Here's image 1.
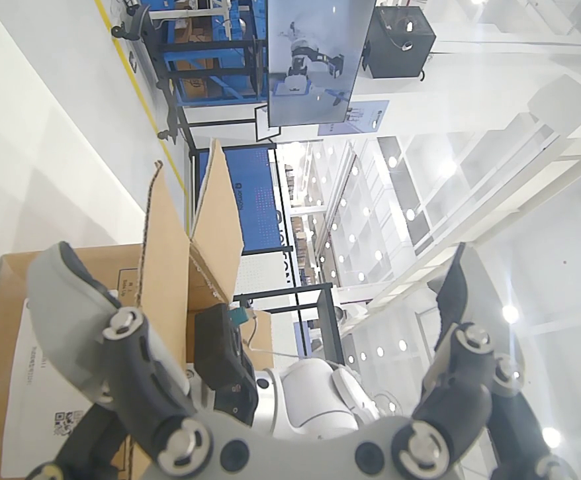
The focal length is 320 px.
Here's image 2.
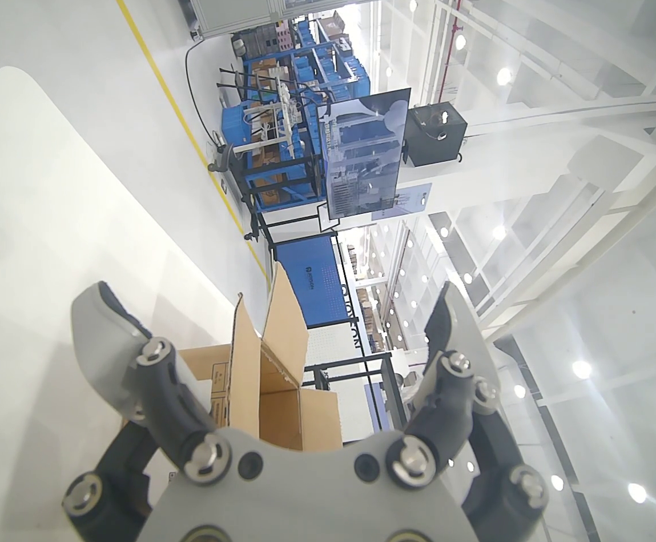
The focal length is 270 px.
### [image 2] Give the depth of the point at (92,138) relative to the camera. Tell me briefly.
I'd say 1.08 m.

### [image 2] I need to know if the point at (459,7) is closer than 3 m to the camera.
nope

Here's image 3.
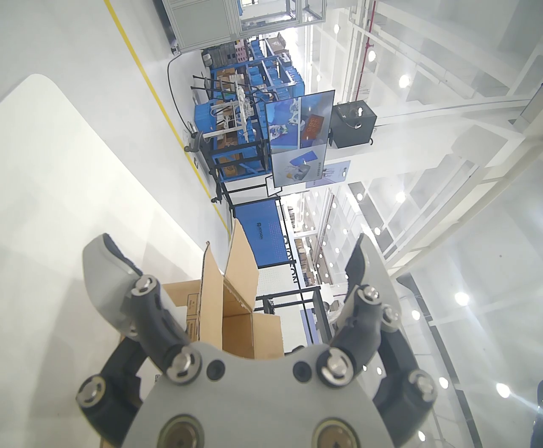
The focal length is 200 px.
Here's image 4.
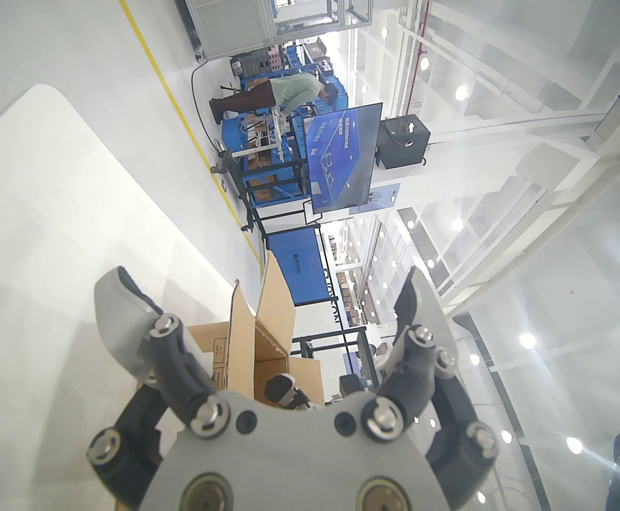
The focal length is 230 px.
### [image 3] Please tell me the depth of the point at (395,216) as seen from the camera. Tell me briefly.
The point at (395,216) sits about 4.76 m away.

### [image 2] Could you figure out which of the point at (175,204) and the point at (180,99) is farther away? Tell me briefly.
Looks like the point at (180,99).

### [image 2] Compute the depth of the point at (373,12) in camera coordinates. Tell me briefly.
Roughly 4.96 m.

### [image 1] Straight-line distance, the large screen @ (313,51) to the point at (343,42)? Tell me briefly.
It comes to 0.27 m.

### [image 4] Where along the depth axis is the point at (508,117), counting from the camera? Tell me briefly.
About 3.41 m from the camera.

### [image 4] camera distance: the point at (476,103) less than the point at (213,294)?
nope

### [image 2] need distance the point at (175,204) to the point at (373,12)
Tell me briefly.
About 5.77 m, straight-line.

